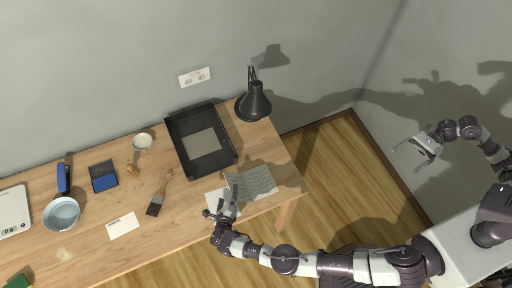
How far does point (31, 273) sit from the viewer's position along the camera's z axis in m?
1.39

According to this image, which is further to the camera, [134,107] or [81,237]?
[134,107]

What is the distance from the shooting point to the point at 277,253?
1.11 m

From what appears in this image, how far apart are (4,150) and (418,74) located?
6.660 ft

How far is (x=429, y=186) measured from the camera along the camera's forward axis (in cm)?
213.0

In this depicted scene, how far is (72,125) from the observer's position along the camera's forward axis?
4.943 ft

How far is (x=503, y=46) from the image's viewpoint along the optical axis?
1.39 metres

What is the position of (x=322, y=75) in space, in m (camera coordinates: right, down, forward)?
(0.397, -0.409, 2.063)

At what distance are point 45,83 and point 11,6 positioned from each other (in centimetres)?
32.8

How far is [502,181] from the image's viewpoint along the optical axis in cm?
125.7

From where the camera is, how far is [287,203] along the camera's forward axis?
5.689 ft

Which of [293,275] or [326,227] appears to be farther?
[326,227]

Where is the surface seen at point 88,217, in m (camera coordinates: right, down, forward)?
(-0.728, 0.319, 1.502)

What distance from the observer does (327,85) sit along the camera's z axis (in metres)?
2.19

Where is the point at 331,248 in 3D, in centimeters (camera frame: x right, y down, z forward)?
(48.3, 66.9, 221.1)

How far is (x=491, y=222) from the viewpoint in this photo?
0.90 metres

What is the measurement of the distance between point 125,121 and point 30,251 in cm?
66.7

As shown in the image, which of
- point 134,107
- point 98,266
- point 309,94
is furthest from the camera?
point 309,94

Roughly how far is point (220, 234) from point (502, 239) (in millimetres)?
860

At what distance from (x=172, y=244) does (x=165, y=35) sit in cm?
85.0

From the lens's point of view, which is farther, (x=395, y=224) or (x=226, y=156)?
(x=395, y=224)

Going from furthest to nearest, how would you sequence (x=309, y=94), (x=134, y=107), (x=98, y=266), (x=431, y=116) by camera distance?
1. (x=309, y=94)
2. (x=431, y=116)
3. (x=134, y=107)
4. (x=98, y=266)

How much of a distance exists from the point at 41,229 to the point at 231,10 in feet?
3.98
